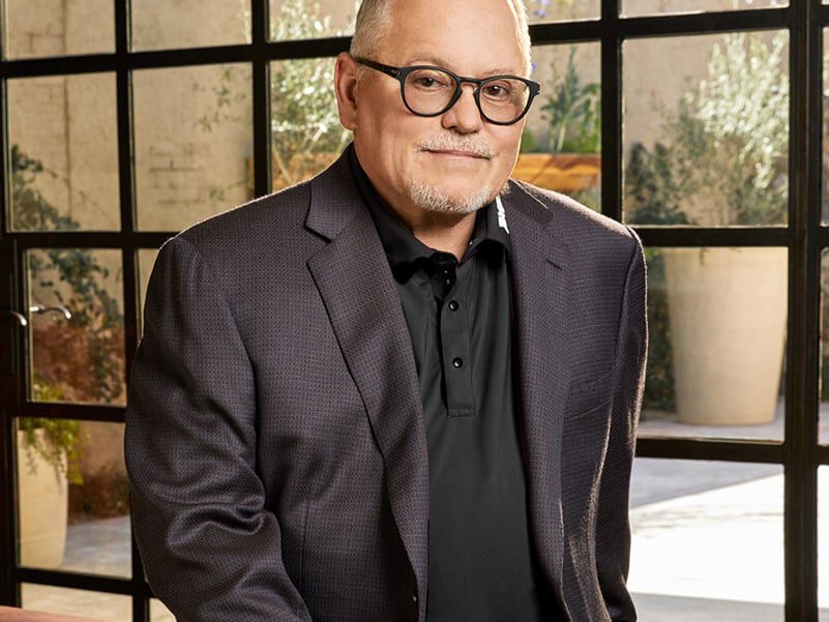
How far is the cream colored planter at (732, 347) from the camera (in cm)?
309.0
